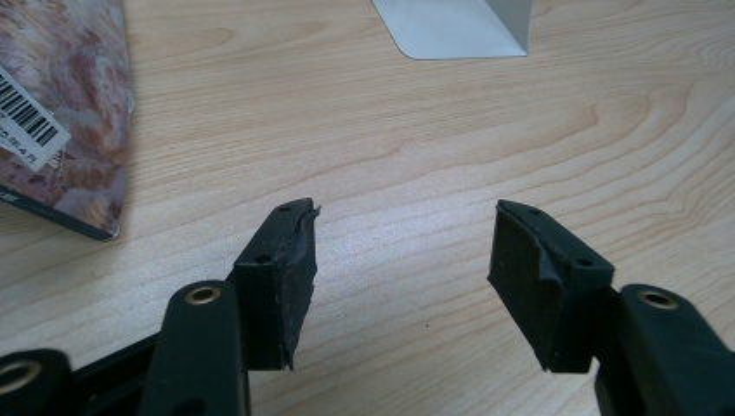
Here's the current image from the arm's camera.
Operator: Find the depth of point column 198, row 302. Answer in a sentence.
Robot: The distance from the camera to point column 198, row 302 is 65 millimetres.
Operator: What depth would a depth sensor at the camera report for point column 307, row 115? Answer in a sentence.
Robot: Looking through the camera, point column 307, row 115 is about 168 millimetres away.
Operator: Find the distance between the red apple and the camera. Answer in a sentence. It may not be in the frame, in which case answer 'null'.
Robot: null
